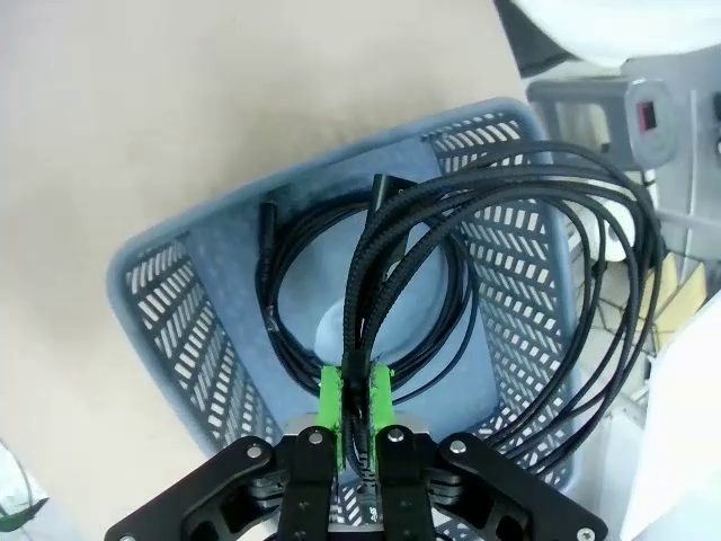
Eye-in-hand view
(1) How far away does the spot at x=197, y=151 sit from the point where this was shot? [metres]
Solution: 0.264 m
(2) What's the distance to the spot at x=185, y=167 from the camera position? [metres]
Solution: 0.265 m
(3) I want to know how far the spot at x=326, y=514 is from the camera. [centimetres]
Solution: 7.6 cm
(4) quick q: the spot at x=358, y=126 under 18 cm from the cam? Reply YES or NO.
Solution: NO
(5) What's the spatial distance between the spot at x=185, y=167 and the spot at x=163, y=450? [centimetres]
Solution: 24.9 cm
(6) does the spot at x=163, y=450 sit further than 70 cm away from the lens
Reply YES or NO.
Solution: NO
